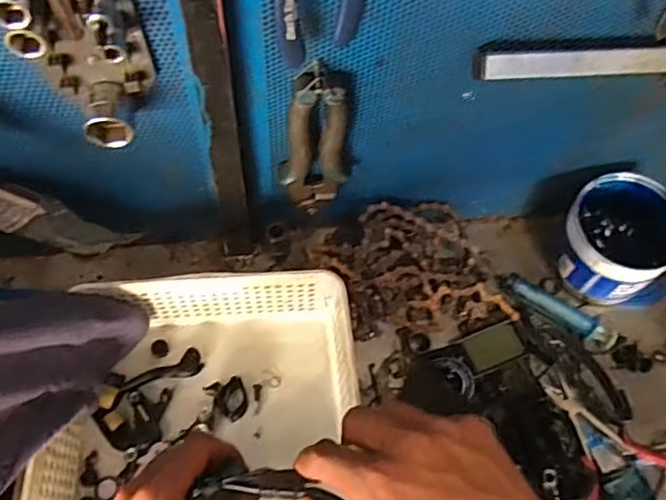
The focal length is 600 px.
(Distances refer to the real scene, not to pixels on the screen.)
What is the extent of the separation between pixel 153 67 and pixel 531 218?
447 millimetres

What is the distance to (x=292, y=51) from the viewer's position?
0.370 metres

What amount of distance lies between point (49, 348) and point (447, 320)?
366 millimetres

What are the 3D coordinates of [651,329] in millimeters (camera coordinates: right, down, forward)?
(336, 83, 641)

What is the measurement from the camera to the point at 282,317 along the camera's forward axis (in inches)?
22.78

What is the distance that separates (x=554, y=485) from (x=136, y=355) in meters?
0.384

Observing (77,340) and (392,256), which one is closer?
(77,340)

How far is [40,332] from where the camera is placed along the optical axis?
44.3 centimetres

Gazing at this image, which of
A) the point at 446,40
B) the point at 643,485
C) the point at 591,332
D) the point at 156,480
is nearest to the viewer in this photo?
the point at 156,480

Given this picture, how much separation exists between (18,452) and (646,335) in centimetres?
59.4

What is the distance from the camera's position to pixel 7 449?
1.392ft

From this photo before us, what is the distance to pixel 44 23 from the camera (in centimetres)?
33.2

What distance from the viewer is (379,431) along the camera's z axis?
1.132 feet

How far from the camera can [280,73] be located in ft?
1.401

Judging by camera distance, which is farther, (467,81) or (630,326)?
(630,326)

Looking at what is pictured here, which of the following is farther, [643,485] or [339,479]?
[643,485]

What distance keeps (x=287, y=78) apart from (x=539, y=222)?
0.364 m

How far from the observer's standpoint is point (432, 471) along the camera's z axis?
31.2 centimetres

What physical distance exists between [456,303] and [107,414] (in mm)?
345

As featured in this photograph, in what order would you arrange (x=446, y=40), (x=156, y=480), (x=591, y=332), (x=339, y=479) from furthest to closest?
(x=591, y=332), (x=446, y=40), (x=156, y=480), (x=339, y=479)

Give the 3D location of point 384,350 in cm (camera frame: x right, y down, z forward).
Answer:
(5.1, 9.8, 59.5)

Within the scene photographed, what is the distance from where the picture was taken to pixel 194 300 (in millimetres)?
547

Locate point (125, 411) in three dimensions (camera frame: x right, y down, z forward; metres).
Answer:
(-0.184, 0.142, 0.533)
